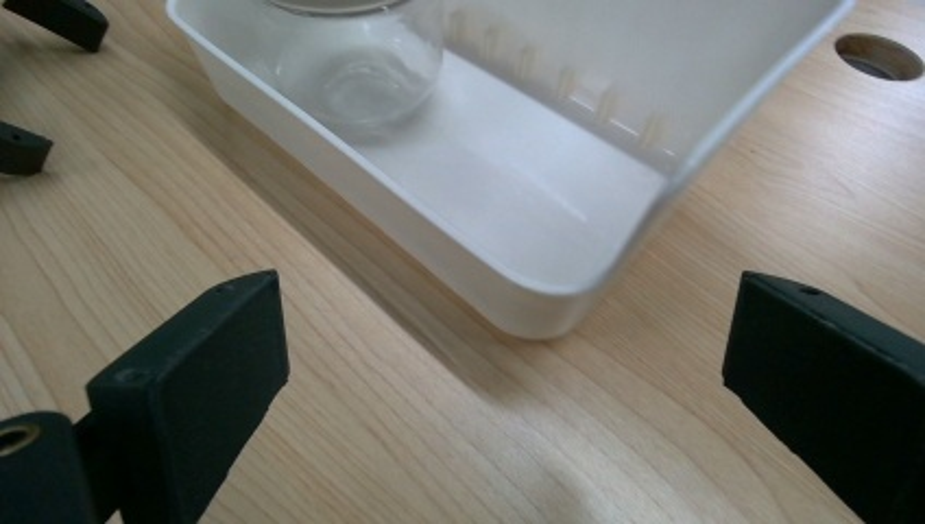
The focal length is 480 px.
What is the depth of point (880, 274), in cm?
20.0
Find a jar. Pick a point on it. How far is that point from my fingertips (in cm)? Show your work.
Where the fingertips would meet: pixel (499, 289), depth ~ 11.2 cm
Jar: pixel (354, 64), depth ~ 19.1 cm
Forward = object depth - fingertip depth = 19.1 - 11.2 = 7.9 cm
Right of the fingertips ~ -5.2 cm
Down from the fingertips ~ -8.6 cm
Total distance = sqrt(forward**2 + right**2 + down**2) = sqrt(7.9**2 + (-5.2)**2 + (-8.6)**2) = 12.8 cm
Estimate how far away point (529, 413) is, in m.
0.162
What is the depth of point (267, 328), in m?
0.083
